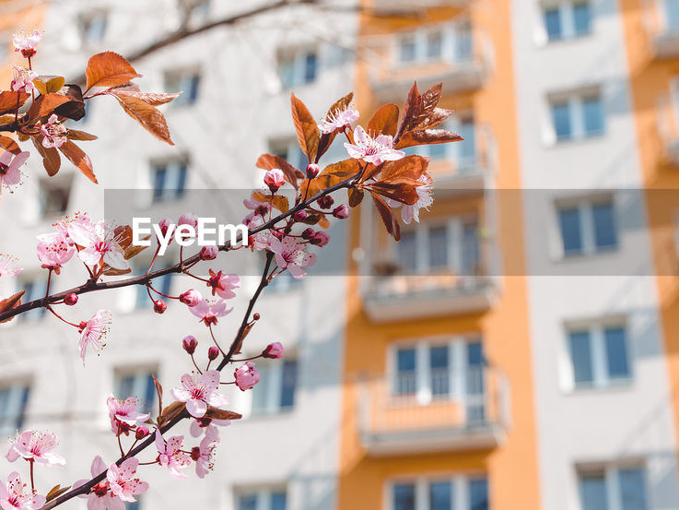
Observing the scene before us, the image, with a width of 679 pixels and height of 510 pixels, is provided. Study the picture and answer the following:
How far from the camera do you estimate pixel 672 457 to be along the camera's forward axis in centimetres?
1306

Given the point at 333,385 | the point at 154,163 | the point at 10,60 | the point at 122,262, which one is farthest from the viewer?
the point at 154,163

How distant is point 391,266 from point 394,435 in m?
2.89

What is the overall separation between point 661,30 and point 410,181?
51.2 feet

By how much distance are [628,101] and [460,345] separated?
4.91 m

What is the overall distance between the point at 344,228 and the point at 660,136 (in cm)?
530

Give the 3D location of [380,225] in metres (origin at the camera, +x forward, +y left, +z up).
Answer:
(16.21, -0.68, 0.50)

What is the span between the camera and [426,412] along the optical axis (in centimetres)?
1430

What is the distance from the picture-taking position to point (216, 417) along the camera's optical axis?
1.81 metres

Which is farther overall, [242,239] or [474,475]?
[474,475]

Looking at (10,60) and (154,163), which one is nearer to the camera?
(10,60)

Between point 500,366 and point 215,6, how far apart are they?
33.4ft

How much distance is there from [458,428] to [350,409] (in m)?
1.92

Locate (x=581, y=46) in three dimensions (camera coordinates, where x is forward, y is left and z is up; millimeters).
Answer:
(16673, -4149, 3578)

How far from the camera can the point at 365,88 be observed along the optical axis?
58.3 ft

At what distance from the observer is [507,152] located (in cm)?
1616

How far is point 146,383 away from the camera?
654 inches

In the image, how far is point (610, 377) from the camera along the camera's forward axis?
46.3 ft

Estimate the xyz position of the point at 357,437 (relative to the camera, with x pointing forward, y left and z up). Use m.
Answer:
(14.59, -0.26, -2.75)

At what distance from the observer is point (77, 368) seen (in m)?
16.8

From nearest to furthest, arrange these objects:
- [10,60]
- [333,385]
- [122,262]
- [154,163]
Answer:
[122,262] → [10,60] → [333,385] → [154,163]

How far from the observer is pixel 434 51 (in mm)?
18118

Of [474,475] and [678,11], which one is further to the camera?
[678,11]
